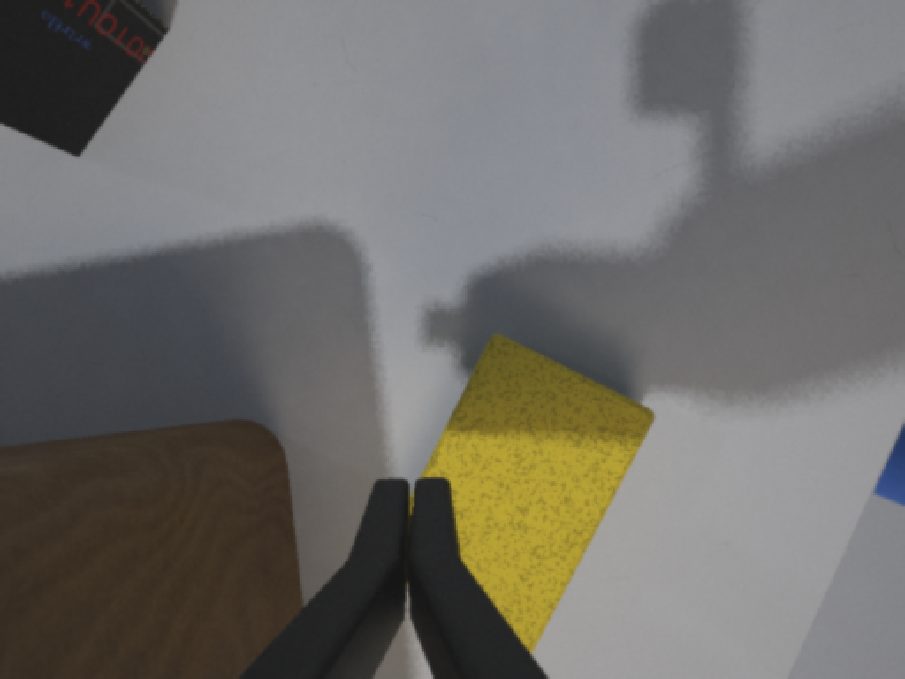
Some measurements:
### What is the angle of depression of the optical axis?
around 81 deg

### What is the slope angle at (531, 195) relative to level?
around 0 deg

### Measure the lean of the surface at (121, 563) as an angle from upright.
around 0 deg

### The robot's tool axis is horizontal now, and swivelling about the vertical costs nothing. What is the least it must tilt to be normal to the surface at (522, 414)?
around 90 deg

